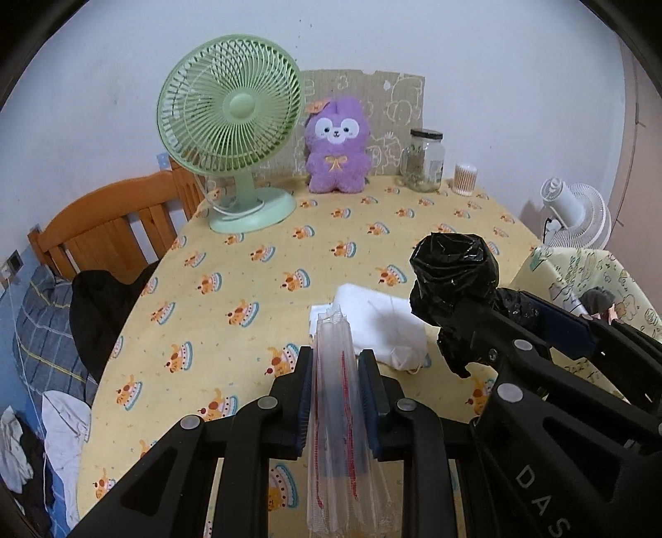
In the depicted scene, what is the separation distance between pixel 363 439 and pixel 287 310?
208 mm

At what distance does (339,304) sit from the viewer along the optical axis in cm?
23.4

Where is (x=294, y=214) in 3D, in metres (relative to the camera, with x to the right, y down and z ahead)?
(-0.071, -0.136, 0.445)

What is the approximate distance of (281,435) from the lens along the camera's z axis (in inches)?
2.57

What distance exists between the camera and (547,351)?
0.061 meters

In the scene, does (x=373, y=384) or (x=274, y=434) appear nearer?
(x=274, y=434)

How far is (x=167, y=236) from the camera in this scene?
0.612 metres

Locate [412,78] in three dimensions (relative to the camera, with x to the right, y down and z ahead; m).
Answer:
(0.185, -0.497, 0.427)

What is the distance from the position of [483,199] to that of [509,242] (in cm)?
19.7

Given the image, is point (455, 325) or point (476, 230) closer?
point (455, 325)

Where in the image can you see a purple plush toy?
[337, 145]

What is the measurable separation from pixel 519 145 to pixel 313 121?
61.1 centimetres

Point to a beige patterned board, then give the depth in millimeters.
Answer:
[397,103], 474 millimeters

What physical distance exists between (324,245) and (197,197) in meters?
0.415

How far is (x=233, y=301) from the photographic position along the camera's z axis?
0.286 metres

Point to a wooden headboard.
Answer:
(111,223)

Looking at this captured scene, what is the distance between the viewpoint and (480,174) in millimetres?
600

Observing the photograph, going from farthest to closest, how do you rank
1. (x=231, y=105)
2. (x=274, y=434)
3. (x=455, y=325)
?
(x=231, y=105), (x=455, y=325), (x=274, y=434)

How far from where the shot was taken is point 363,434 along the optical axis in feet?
0.259

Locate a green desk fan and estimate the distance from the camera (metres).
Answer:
(229, 124), 0.254 metres

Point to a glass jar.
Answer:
(425,159)

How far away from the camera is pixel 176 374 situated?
212 mm
